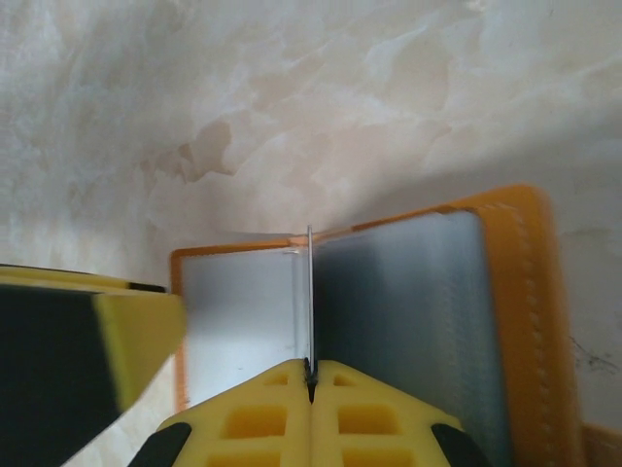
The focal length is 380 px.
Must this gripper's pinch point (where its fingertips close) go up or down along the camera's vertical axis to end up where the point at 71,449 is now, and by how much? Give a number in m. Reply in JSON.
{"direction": "down", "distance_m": 0.022}

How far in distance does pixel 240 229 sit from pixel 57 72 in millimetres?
250

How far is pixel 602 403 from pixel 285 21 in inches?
6.52

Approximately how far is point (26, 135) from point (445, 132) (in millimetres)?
369

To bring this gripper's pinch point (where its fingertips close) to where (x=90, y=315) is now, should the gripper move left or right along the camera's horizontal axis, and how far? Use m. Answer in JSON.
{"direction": "left", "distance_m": 0.063}

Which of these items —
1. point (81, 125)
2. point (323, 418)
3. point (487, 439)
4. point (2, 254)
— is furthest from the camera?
point (2, 254)

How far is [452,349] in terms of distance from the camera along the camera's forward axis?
106mm

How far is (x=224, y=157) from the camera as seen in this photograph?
175mm

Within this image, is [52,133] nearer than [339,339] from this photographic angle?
No

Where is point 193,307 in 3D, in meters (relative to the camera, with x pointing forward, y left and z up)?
(0.171, 0.053, -0.031)

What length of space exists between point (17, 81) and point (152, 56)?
0.23 meters

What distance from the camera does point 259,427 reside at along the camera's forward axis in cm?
7.2

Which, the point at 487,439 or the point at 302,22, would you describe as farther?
the point at 302,22

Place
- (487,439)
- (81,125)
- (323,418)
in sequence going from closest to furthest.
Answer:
(323,418) < (487,439) < (81,125)

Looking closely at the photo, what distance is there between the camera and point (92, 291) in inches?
4.47

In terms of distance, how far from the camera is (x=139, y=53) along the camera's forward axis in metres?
0.23

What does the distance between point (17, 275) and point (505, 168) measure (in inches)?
6.22

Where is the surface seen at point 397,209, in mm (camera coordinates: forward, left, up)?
(123, -28, 9)

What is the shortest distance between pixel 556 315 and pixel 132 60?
25.1 cm

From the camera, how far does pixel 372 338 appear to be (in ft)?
0.39

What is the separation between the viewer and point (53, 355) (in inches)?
4.00

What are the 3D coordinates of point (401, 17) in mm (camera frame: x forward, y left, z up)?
(126, -30, 73)

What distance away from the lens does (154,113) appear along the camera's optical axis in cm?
21.2

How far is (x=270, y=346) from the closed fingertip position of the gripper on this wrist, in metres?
0.06

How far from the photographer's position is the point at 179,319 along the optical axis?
0.461 feet

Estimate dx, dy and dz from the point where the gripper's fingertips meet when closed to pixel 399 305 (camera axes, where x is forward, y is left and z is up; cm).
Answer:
(2.3, -2.6, 1.5)
